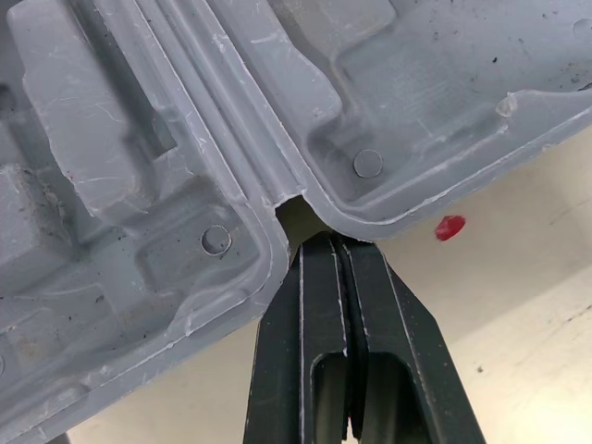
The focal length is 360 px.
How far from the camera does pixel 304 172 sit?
0.271 ft

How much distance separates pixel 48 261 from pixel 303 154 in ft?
0.28

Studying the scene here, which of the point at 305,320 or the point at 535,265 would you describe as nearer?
the point at 305,320

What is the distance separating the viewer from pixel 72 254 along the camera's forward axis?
0.374 feet

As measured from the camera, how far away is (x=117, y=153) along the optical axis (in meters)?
0.10

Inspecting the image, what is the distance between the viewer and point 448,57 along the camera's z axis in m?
0.10

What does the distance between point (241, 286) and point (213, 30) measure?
6.4cm

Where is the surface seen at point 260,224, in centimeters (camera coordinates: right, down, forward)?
(-0.8, 0.1, 8.3)

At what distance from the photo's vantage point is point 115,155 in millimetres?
101

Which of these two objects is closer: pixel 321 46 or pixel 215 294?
pixel 215 294

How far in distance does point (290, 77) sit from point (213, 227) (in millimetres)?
49

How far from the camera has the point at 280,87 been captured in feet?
0.31

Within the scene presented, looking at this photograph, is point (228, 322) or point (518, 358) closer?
point (228, 322)

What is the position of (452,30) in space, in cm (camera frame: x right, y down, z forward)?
(4.7, -5.6, 10.5)

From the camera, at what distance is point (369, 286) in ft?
0.22

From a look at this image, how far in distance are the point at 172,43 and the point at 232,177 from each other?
0.131ft

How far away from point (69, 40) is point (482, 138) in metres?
0.12

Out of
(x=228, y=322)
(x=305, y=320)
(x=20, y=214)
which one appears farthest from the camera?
(x=20, y=214)

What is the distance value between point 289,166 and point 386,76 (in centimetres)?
4.7

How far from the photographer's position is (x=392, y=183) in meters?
0.09

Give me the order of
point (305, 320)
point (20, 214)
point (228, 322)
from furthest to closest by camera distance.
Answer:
point (20, 214) → point (228, 322) → point (305, 320)

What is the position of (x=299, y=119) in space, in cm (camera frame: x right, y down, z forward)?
(0.1, -2.6, 9.4)

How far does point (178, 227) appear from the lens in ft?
0.37
